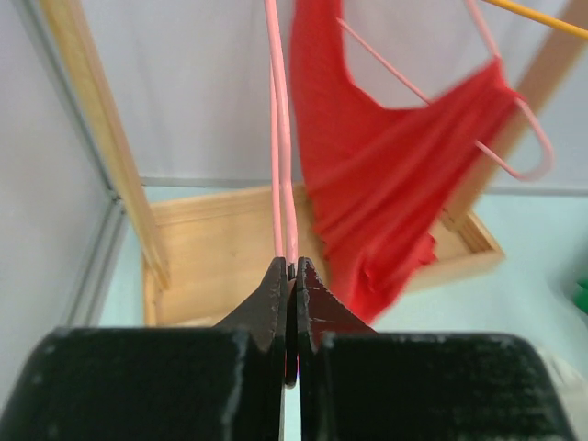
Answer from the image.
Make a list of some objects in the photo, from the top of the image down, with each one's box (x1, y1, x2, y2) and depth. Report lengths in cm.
red cloth: [290, 0, 517, 322]; 40.1 cm
wooden clothes rack: [40, 0, 588, 324]; 59.3 cm

